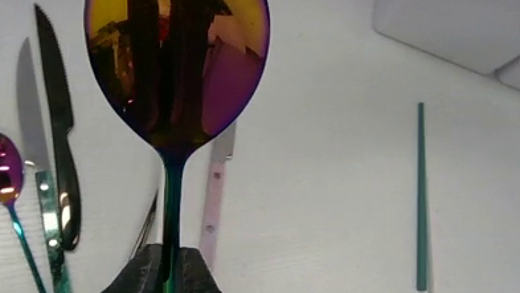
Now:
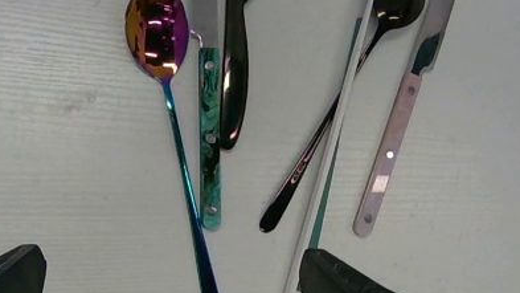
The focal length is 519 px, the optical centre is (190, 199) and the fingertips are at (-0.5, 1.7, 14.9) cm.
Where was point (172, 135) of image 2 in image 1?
[21, 247]
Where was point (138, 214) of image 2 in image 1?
out of view
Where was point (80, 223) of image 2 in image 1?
out of view
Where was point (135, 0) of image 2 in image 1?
out of view
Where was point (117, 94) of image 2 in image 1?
out of view
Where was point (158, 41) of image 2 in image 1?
out of view
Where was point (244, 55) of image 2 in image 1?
[73, 172]
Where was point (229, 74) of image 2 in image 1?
[63, 190]
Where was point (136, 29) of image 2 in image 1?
out of view
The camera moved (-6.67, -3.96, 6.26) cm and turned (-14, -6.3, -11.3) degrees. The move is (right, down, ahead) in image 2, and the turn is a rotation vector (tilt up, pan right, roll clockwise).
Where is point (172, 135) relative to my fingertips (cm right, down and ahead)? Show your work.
Match in image 1: (21, 247)
Lens distortion: small
Without the rotation = (21, 247) rotated by (14, 6.3, 11.3) degrees = (87, 92)
Shift in x = 87 - 172 = -85 px
Pixels from centre = 87 - 190 = -103 px
Depth = (focal length * move right - pixels from centre * move ahead) / shift = (519 * (-6.67) - (-103) * 6.26) / (-85) = (-3461.73 - (-644.78)) / (-85) = -2816.95 / (-85) = 33.1 cm
Right of the camera = (x - centre x) * depth / focal length = (172 - 190) * 33.1 / 519 = -1.1 cm
Down from the camera = (y - centre y) * depth / focal length = (135 - 199) * 33.1 / 519 = -4.1 cm
From the fingertips = (right, down, depth) - fingertips = (-1.1, -4.1, 33.1) - (-0.5, 1.7, 14.9) = (-0.6, -5.8, 18.2) cm
Would the fingertips close on that exact spot? no
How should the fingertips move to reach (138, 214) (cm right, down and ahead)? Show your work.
Match in image 1: out of view, so can't triangulate
Depth by eye ~ 32.5 cm
Right of the camera = (x - centre x) * depth / focal length = (138 - 190) * 32.5 / 519 = -3.3 cm
Down from the camera = (y - centre y) * depth / focal length = (214 - 199) * 32.5 / 519 = 0.9 cm
From the fingertips = (right, down, depth) - fingertips = (-3.3, 0.9, 32.5) - (-0.5, 1.7, 14.9) = (-2.8, -0.8, 17.6) cm
Would the fingertips close on that exact spot? no
